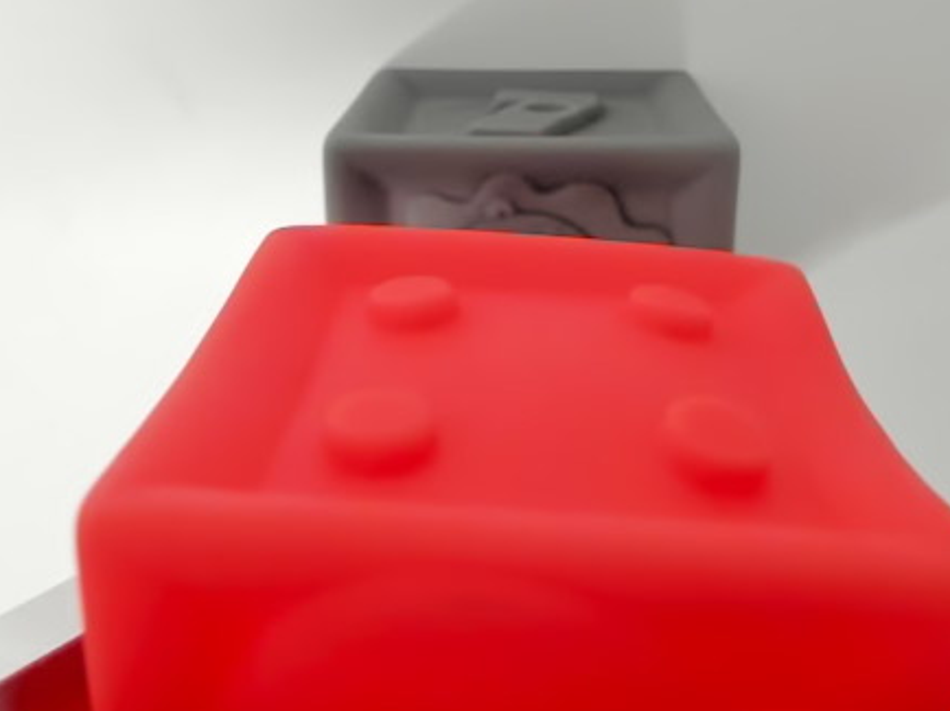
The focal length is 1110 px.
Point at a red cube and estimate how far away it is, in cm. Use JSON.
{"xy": [465, 486], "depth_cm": 6.9}
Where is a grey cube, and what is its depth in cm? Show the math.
Pixel: (616, 154)
Edges: (328, 134), (736, 162)
Size in pixels = √((736 - 328)² + (162 - 134)²) = 409 px
Physical size ≈ 5.3 cm
Depth = focal length × physical size / size in pixels = 1110 × 5.3 / 409 = 14.4 cm
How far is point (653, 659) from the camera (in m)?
0.07
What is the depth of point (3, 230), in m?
0.20
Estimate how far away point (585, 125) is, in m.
0.16
